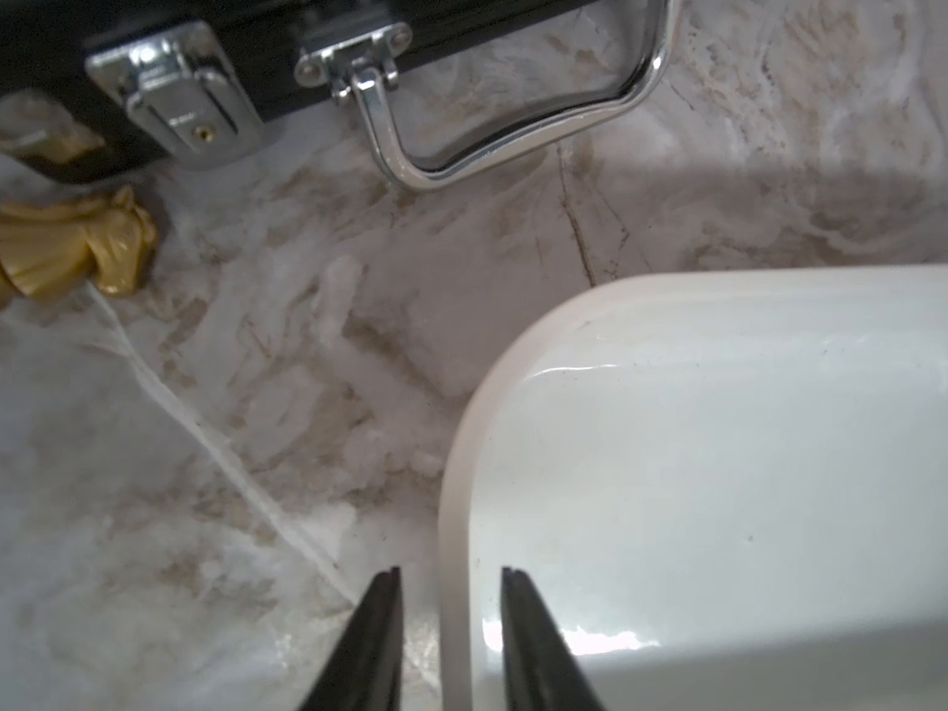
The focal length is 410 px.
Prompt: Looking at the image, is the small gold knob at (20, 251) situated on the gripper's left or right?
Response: Left.

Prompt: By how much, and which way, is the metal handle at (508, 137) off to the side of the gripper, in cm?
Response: Right by 2.0 centimetres.

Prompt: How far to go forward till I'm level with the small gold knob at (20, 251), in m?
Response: 0.051 metres.

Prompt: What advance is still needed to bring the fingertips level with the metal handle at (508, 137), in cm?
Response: 9.9 centimetres.

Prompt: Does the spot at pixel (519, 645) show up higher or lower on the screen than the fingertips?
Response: Lower.

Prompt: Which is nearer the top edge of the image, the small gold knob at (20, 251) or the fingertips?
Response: The small gold knob at (20, 251).

